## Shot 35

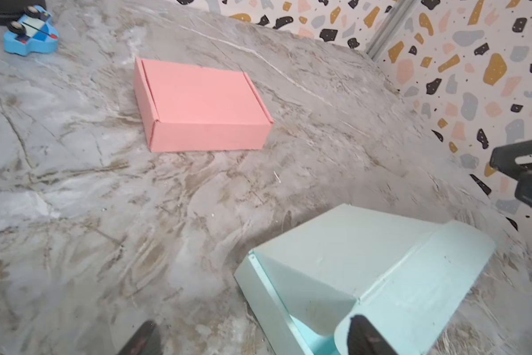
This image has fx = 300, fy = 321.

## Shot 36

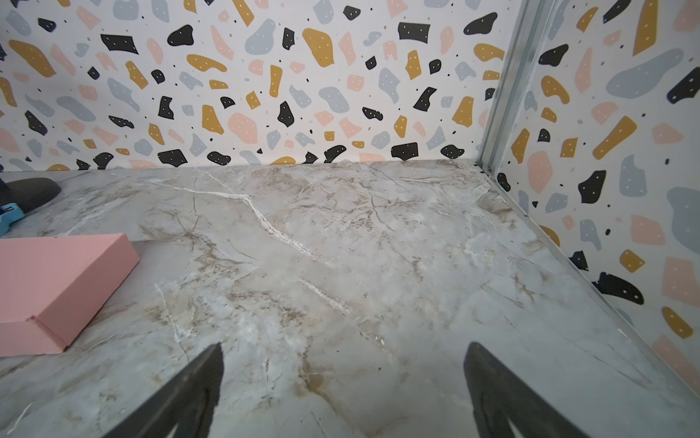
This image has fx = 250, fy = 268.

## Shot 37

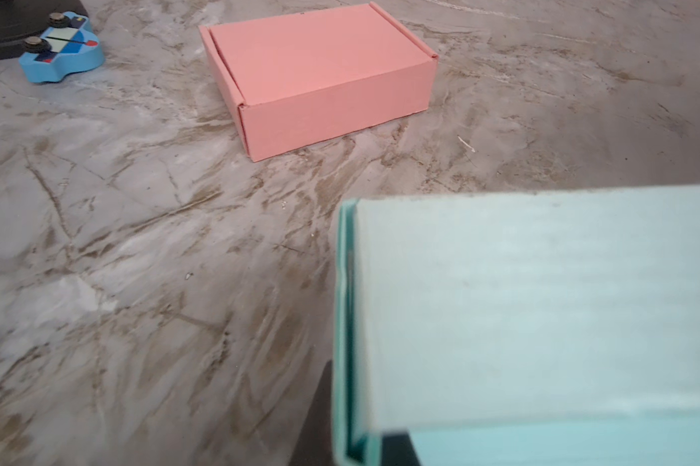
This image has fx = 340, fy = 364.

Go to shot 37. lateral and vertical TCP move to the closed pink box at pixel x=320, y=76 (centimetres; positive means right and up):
(-1.9, +4.9)
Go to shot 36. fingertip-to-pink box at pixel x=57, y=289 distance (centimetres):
28.0
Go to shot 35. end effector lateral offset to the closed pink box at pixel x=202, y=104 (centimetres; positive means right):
-5.5
